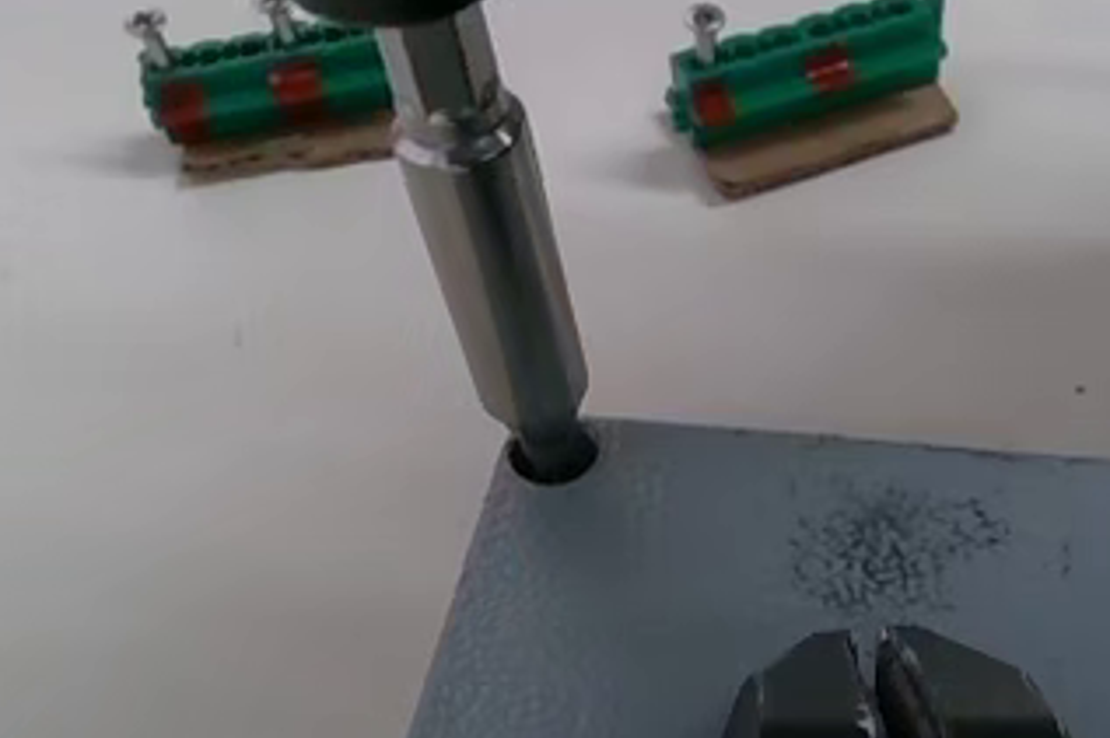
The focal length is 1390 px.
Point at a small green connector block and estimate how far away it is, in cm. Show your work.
Location: (824, 64)
Opposite edges: (671, 109), (938, 25)
Apparent size = sqrt((938 - 671)**2 + (109 - 25)**2) = 280 px
Real size ~ 4.7 cm
Distance from the camera = focal length * real size / apparent size = 1390 * 4.7 / 280 = 23.3 cm
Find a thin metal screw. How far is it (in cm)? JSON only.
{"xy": [148, 22], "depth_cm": 23.2}
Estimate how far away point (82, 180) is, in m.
0.241
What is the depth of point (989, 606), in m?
0.108
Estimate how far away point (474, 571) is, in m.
0.111
